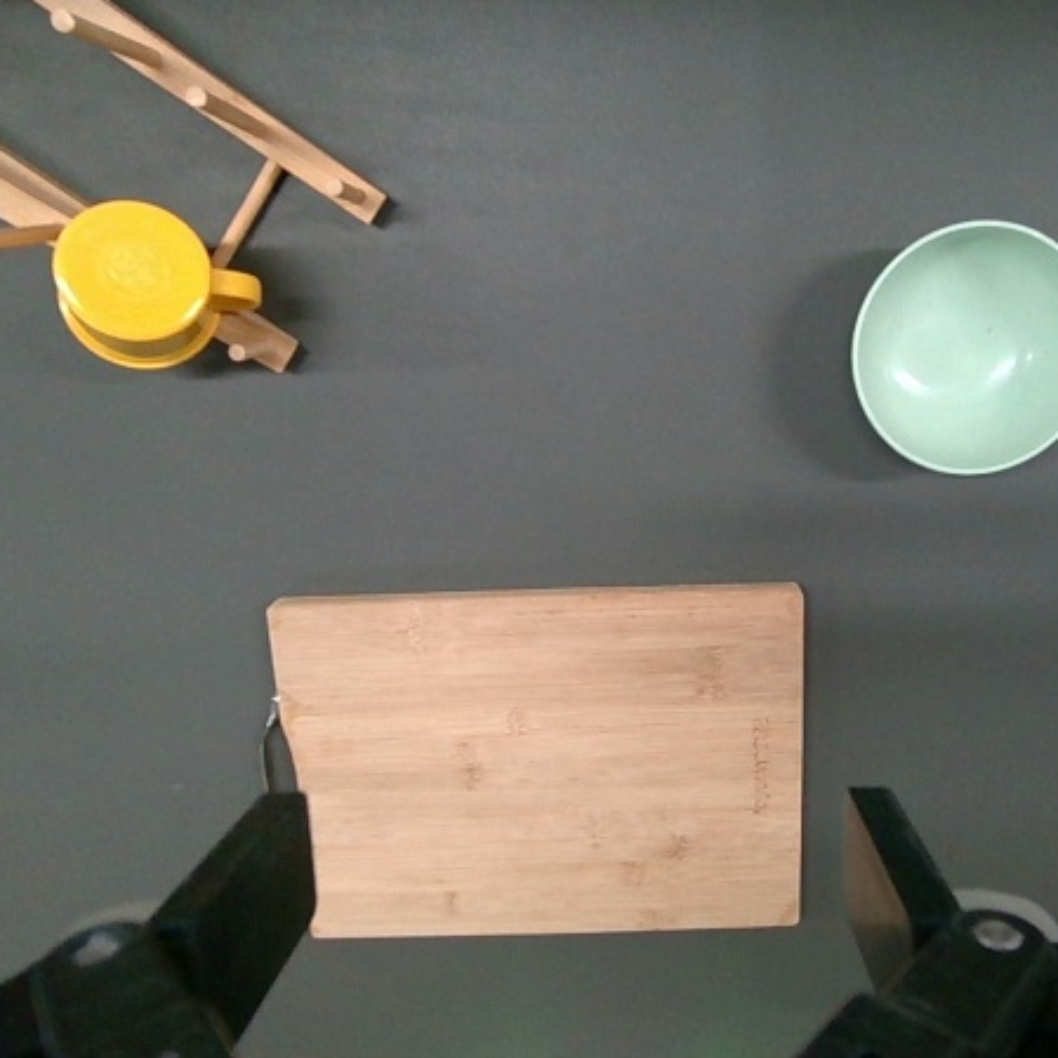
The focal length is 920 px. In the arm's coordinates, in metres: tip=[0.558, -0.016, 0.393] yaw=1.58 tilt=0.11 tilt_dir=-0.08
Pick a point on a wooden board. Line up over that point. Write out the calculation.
Wooden board: pixel (529, 762)
Where the gripper would land: (627, 476)
Gap right in the image ≈ -0.069 m
Gap up in the image ≈ -0.183 m
Image right, in the arm's axes = (cos(yaw), sin(yaw)) = (cos(1.58), sin(1.58)) = (-0.009, 1.000)
Image up, in the arm's axes = (-sin(yaw), cos(yaw)) = (-1.000, -0.009)
Move = gap right * image right + gap up * image up = -0.069 * (-0.009, 1.000) + (-0.183) * (-1.000, -0.009) = (0.184, -0.067) m
Goal = tip + move = (0.558, -0.016) + (0.184, -0.067) = (0.742, -0.083) m
Distance to move = sqrt(0.184^2 + (-0.067)^2) = 0.196 m
Lined up to begin with (within 0.02 m)? 0.196 >= 0.02, so no
